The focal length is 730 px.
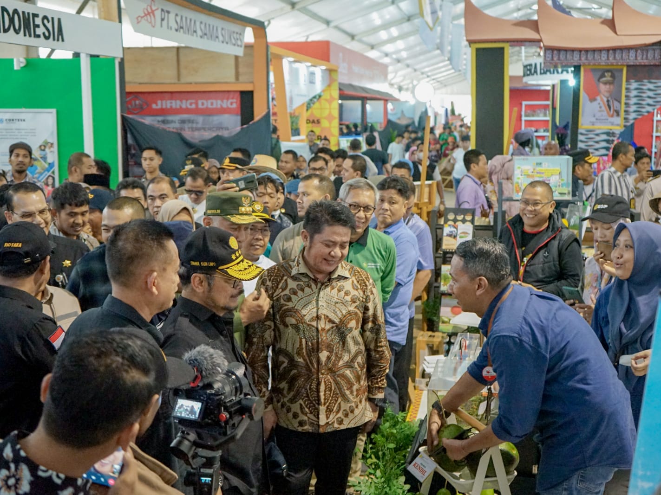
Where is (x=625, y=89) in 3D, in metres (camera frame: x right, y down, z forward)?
(5.09, -2.72, 12.59)

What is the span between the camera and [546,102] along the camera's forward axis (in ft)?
104

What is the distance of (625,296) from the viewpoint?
3.05 m

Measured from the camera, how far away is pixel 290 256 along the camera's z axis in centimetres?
396

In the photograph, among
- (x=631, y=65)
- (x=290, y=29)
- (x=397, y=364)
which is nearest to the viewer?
(x=397, y=364)

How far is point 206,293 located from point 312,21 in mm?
18647

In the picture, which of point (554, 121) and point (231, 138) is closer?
point (231, 138)

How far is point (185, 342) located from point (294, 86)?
12.2 meters

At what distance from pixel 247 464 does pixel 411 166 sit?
669cm

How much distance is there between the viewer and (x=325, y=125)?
17.5 m

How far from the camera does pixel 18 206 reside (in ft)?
13.1

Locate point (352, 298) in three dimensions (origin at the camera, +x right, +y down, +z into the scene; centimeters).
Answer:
(9, 21, 307)

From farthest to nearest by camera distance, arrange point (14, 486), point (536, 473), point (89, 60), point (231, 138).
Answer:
point (231, 138), point (89, 60), point (536, 473), point (14, 486)

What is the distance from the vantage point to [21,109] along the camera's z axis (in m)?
7.91

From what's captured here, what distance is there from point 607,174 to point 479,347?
4070 millimetres

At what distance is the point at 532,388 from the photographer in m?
2.35

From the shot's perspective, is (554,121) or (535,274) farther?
(554,121)

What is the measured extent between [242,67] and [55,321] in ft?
30.0

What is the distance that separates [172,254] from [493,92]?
10286 mm

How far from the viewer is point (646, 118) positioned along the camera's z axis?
722 inches

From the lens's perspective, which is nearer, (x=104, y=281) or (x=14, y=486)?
(x=14, y=486)

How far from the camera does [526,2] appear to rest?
26.7m

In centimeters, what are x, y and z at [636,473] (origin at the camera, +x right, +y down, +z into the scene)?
(64, 47, 153)
